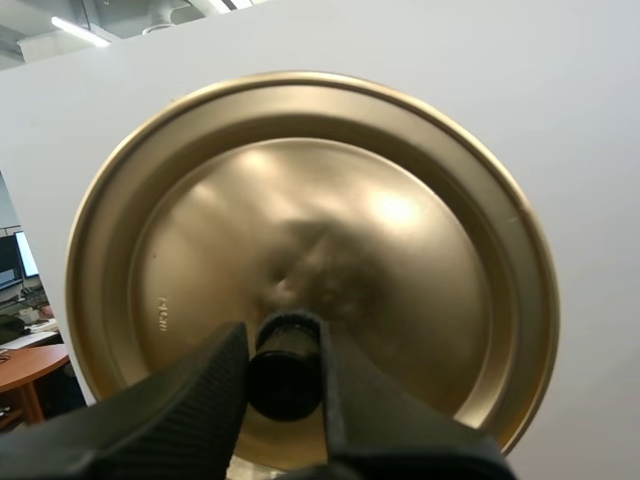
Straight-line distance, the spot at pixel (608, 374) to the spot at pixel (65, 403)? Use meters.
2.508 meters
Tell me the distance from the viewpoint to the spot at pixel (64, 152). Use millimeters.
499 millimeters
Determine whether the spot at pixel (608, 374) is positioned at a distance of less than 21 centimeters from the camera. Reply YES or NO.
NO
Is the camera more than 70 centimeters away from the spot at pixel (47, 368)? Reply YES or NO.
YES
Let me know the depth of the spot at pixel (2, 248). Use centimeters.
283.2 centimeters
